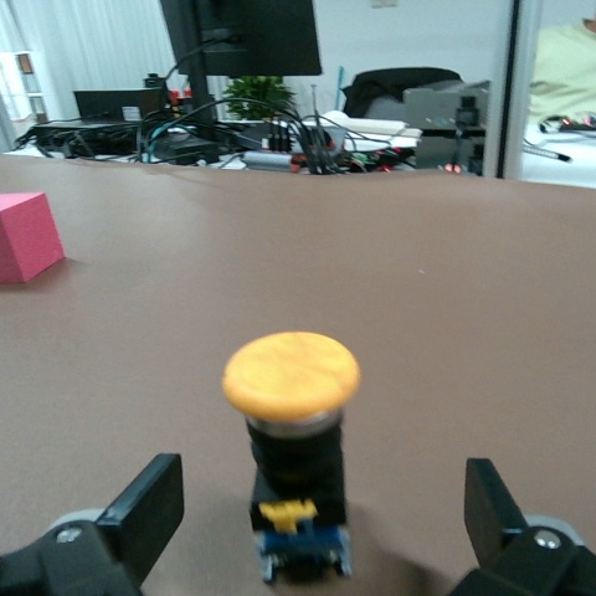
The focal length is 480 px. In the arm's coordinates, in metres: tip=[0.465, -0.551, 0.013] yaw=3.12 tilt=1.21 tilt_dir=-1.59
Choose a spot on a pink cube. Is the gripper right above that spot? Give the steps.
Pink cube: at (8, 241)
Spot straight below the gripper: (325, 485)
Gap right in the picture ≈ -0.255 m
Gap up in the picture ≈ 0.231 m
Picture right, in the arm's axes = (cos(yaw), sin(yaw)) = (cos(3.12), sin(3.12)) = (-1.000, 0.022)
Picture up, in the arm's axes = (-sin(yaw), cos(yaw)) = (-0.022, -1.000)
Move = gap right × picture right + gap up × picture up = -0.255 × (-1.000, 0.022) + 0.231 × (-0.022, -1.000) = (0.250, -0.237) m
Target = tip + move = (0.465, -0.551) + (0.250, -0.237) = (0.715, -0.788) m
Length of the move = √(0.250² + (-0.237)²) = 0.344 m
Lined up (within 0.02 m)? 0.344 ≥ 0.02, so no
